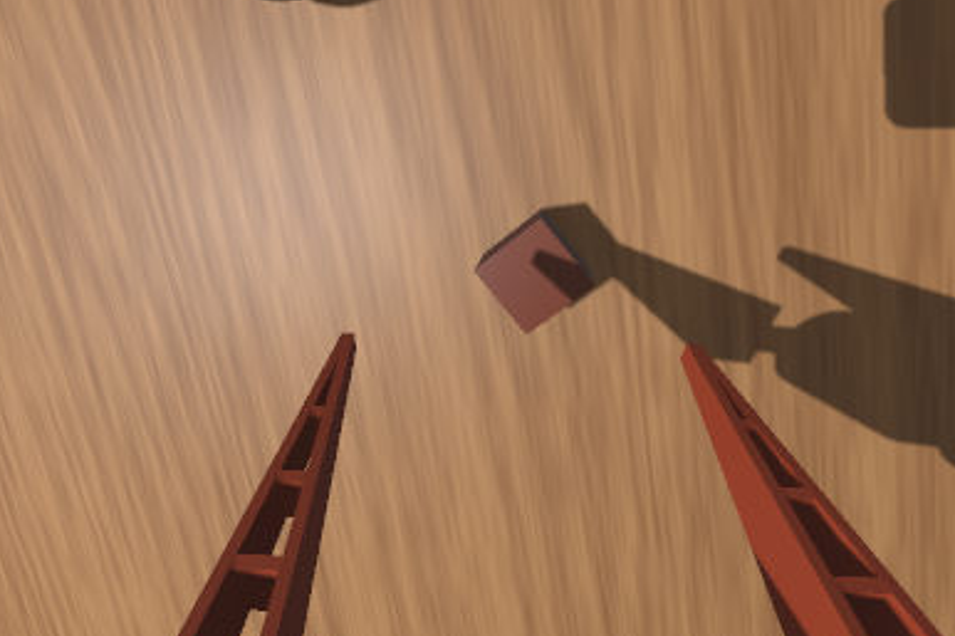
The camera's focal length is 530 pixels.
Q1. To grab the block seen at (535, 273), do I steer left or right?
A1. Right, as far as I can tell.

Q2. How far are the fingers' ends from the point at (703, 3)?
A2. Approximately 14.8 cm.

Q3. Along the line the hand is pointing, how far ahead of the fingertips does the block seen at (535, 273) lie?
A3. 6.1 cm along the approach axis.

